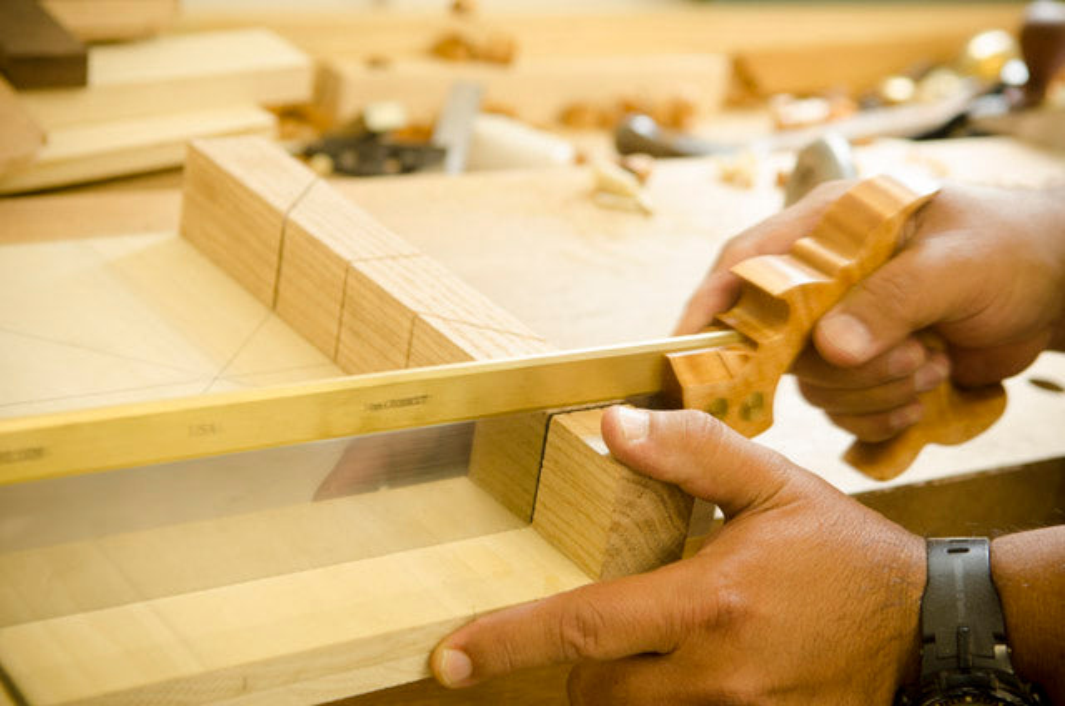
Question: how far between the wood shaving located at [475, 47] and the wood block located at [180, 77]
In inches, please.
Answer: Roughly 15 in.

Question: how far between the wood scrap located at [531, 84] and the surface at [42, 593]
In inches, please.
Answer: Roughly 34 in.

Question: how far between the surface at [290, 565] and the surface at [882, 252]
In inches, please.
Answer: Roughly 14 in.

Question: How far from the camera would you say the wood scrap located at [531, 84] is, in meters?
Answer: Its depth is about 1.60 m.

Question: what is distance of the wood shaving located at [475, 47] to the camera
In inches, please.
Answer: About 63 in.

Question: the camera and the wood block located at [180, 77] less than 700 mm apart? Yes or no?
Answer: No.

